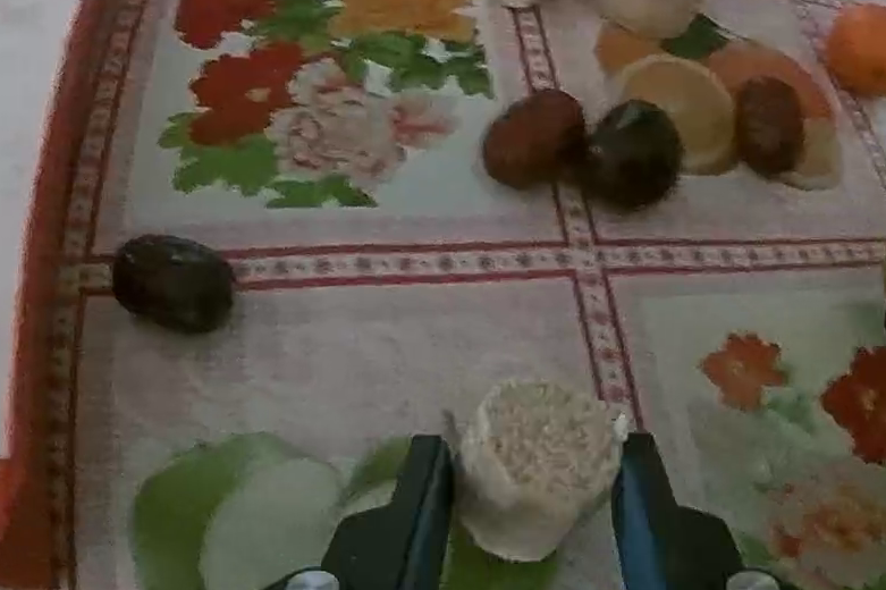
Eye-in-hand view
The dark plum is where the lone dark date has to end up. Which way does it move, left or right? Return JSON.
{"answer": "right"}
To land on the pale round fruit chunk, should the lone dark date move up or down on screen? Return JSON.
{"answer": "down"}
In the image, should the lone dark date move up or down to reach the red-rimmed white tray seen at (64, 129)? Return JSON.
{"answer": "up"}
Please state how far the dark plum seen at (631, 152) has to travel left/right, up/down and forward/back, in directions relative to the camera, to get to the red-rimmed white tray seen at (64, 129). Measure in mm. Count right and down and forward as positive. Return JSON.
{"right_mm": -124, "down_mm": -2, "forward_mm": -41}
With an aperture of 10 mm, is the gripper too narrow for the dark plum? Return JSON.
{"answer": true}
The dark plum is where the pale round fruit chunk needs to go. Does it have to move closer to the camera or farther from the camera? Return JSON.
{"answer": "farther"}
